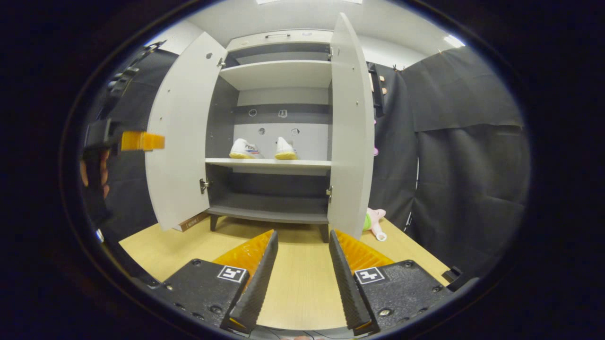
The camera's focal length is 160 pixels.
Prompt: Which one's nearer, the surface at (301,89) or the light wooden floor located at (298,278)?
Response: The light wooden floor located at (298,278).

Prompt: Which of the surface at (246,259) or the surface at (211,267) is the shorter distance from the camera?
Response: The surface at (211,267).

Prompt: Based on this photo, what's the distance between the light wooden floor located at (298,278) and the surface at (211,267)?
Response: Around 14.2 inches.

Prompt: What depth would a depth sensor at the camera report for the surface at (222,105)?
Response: Around 21.8 inches.

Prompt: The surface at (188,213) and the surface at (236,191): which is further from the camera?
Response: The surface at (236,191).

